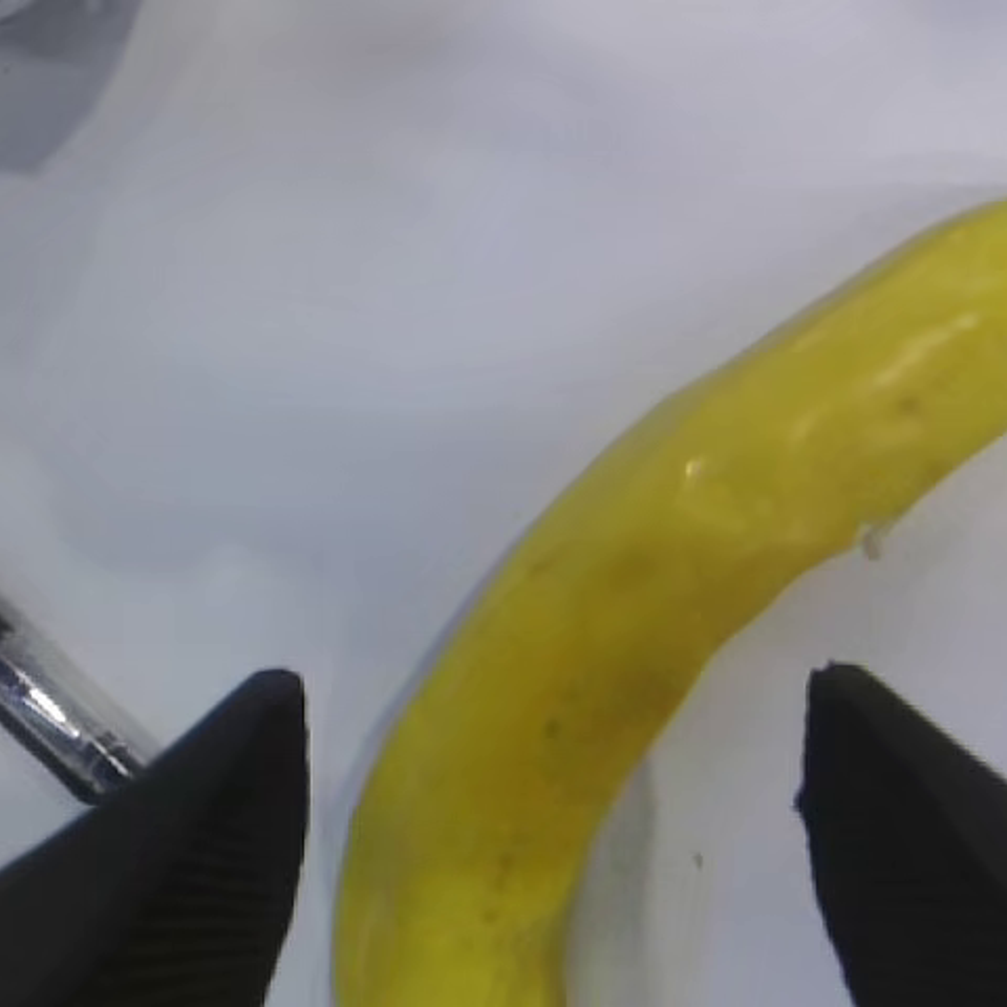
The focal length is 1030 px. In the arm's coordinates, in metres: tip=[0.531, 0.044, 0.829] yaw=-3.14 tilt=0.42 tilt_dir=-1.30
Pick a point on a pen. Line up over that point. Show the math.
Pen: at (68, 724)
Where the gripper would land: (569, 705)
Gap right in the picture ≈ -0.089 m
Gap up in the picture ≈ -0.011 m
Picture right, in the arm's axes = (cos(yaw), sin(yaw)) = (cos(-3.14), sin(-3.14)) = (-1.000, -0.002)
Picture up, in the arm's axes = (-sin(yaw), cos(yaw)) = (0.002, -1.000)
Move = gap right × picture right + gap up × picture up = -0.089 × (-1.000, -0.002) + (-0.011) × (0.002, -1.000) = (0.089, 0.011) m
New position = tip + move = (0.531, 0.044) + (0.089, 0.011) = (0.620, 0.055) m
Distance to move = √(0.089² + 0.011²) = 0.090 m
Lined up to begin with (within 0.02 m)? 0.090 ≥ 0.02, so no
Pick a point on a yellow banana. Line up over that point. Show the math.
Yellow banana: at (754, 473)
Where the gripper would land: (569, 705)
Gap right in the picture ≈ 0.025 m
Gap up in the picture ≈ 0.033 m
Picture right, in the arm's axes = (cos(yaw), sin(yaw)) = (cos(-3.14), sin(-3.14)) = (-1.000, -0.002)
Picture up, in the arm's axes = (-sin(yaw), cos(yaw)) = (0.002, -1.000)
Move = gap right × picture right + gap up × picture up = 0.025 × (-1.000, -0.002) + 0.033 × (0.002, -1.000) = (-0.025, -0.033) m
New position = tip + move = (0.531, 0.044) + (-0.025, -0.033) = (0.506, 0.011) m
Distance to move = √((-0.025)² + (-0.033)²) = 0.041 m
Lined up to begin with (within 0.02 m)? 0.041 ≥ 0.02, so no
